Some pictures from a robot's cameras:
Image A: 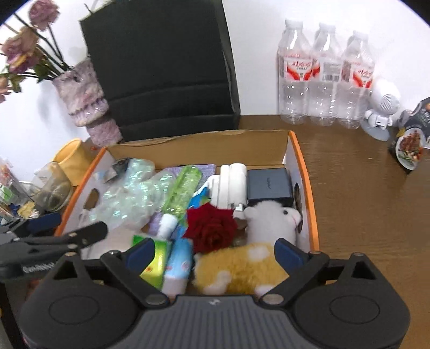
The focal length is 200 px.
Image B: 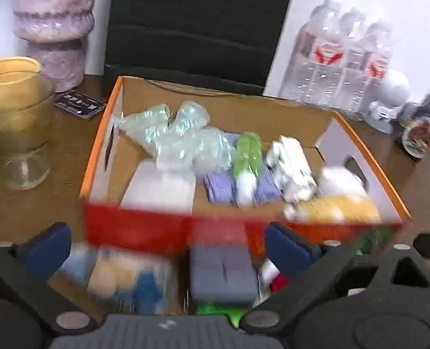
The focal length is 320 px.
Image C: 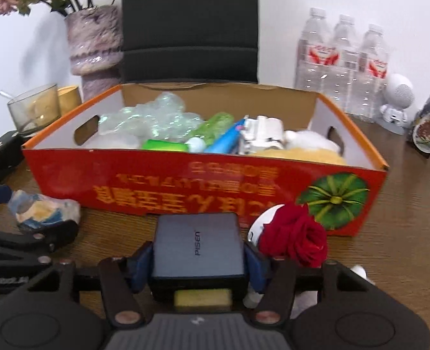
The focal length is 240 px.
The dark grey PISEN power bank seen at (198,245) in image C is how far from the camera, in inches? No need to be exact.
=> 5
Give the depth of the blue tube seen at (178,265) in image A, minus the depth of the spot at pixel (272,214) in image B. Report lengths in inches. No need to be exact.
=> -6
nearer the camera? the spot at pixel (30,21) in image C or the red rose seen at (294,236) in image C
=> red rose seen at (294,236) in image C
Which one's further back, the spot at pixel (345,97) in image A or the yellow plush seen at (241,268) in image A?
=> spot at pixel (345,97) in image A
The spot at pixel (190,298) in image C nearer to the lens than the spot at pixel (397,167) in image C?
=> yes
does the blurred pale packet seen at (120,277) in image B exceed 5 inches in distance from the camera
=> yes
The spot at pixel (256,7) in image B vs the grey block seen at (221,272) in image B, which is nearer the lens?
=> grey block seen at (221,272) in image B
